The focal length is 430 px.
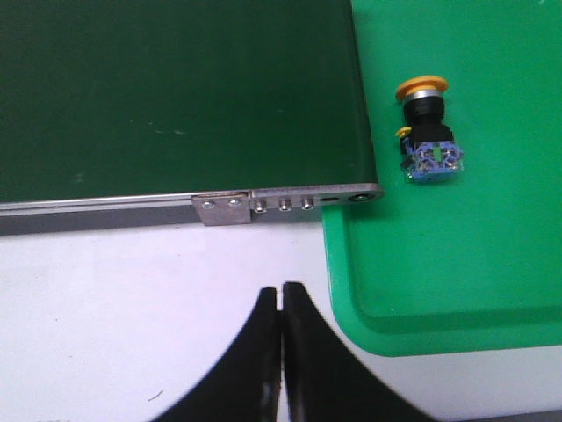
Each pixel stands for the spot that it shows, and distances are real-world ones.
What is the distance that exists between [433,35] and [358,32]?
0.064 m

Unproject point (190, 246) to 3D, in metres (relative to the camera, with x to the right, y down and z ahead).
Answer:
(-0.063, 0.033, 0.308)

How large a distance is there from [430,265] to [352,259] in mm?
57

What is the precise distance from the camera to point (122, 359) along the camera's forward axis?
283 mm

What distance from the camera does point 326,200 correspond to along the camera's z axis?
266 mm

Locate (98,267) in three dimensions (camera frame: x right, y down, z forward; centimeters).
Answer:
(-12.4, 4.6, 30.0)

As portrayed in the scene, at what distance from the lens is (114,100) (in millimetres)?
261

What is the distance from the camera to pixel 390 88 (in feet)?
1.157

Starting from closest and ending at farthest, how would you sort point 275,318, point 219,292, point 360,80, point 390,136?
point 275,318 < point 360,80 < point 219,292 < point 390,136

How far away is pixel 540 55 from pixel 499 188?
131 mm

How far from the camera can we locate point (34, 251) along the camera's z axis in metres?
0.299

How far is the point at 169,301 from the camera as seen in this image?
0.970ft

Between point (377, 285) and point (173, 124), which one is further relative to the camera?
point (377, 285)

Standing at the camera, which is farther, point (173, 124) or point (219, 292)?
point (219, 292)

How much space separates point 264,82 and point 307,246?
11.9 cm

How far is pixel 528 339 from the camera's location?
0.898 feet

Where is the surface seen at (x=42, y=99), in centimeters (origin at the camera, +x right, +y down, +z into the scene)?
(-13.9, -5.9, 25.7)

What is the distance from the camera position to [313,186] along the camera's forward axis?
0.253m

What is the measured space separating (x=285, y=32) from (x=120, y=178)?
0.459 ft

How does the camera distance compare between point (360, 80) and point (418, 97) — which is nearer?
point (360, 80)

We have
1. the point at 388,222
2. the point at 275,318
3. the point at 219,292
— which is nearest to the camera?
the point at 275,318

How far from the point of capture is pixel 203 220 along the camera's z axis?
29.2 centimetres

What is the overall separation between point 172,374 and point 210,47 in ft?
0.691
